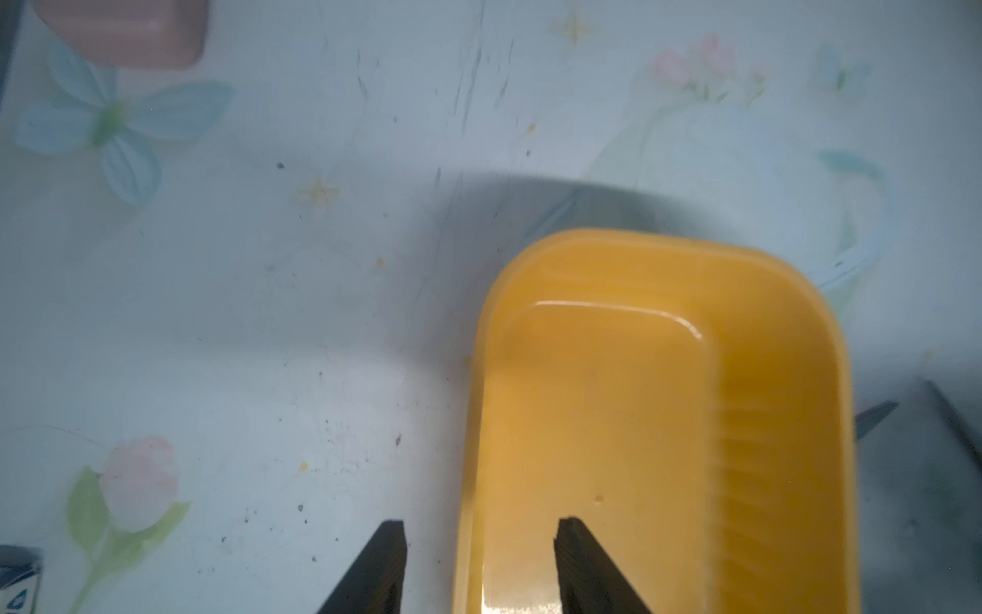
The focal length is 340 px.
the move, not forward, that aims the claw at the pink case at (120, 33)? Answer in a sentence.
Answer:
Jog 7.7 inches to the left and 5.3 inches up.
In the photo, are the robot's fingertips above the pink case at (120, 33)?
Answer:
No.
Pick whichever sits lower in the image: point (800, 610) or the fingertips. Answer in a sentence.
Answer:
Point (800, 610) is lower in the image.
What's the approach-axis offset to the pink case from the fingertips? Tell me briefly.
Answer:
About 6.8 inches.
